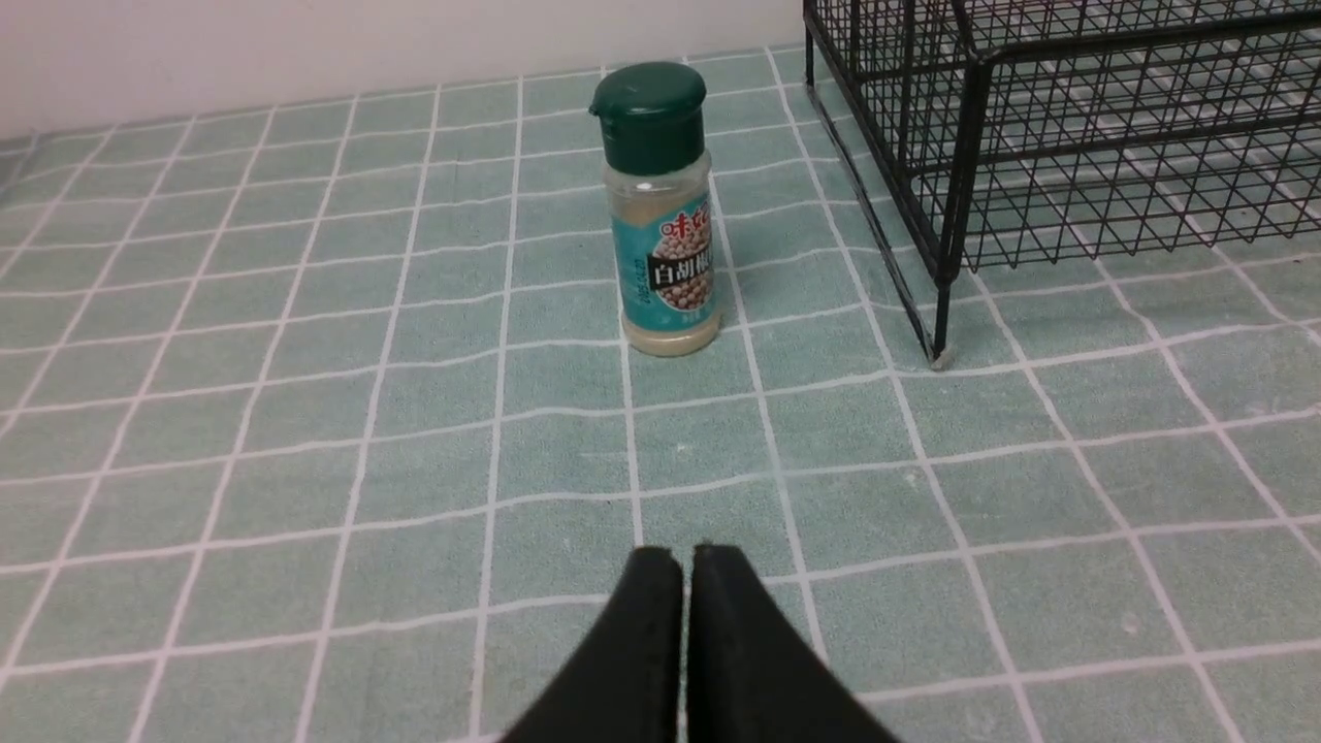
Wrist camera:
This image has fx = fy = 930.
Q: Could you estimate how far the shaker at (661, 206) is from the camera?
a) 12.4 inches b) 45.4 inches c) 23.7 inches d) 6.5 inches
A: a) 12.4 inches
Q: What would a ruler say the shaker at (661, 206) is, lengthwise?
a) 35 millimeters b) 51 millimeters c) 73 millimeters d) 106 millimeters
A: d) 106 millimeters
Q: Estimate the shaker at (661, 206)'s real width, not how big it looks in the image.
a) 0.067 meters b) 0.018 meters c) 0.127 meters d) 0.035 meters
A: d) 0.035 meters
